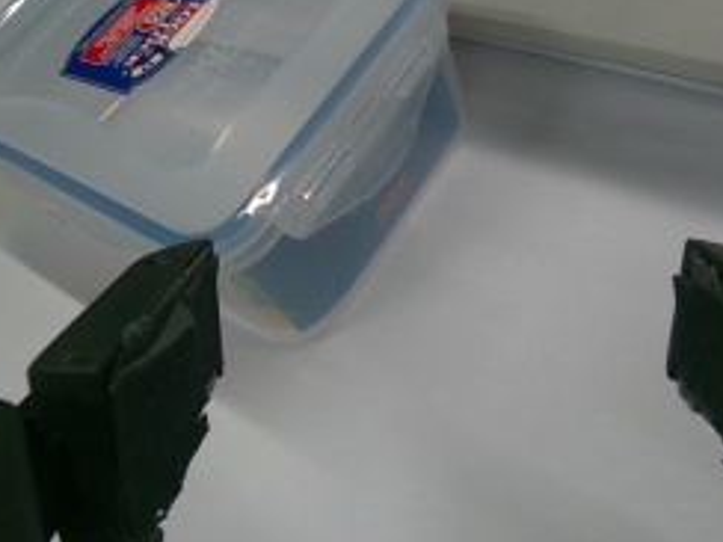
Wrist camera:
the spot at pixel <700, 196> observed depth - 7.7 in
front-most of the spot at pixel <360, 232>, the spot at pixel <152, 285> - the spot at pixel <152, 285>
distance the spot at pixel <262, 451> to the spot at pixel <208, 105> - 4.2 in
